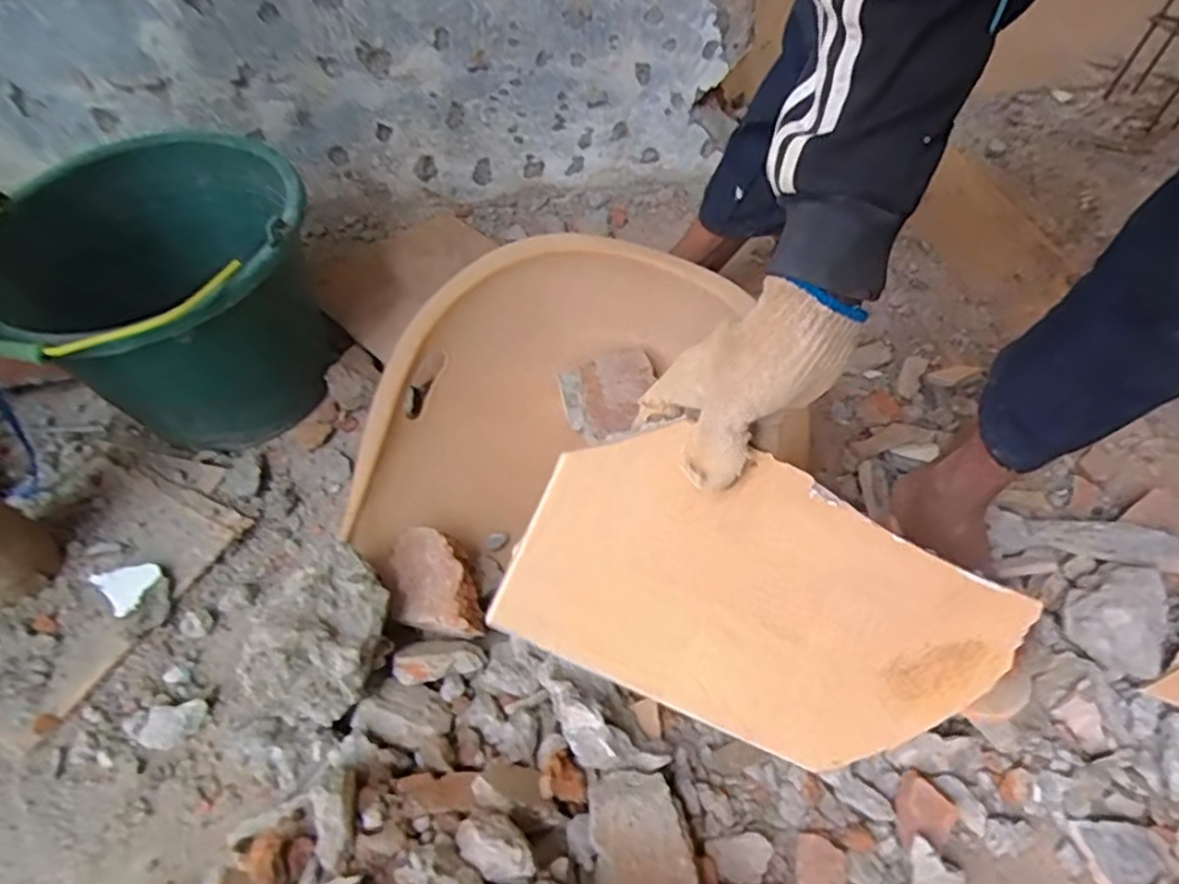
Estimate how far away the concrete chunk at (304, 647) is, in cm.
54.5
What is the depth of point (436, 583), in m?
0.59
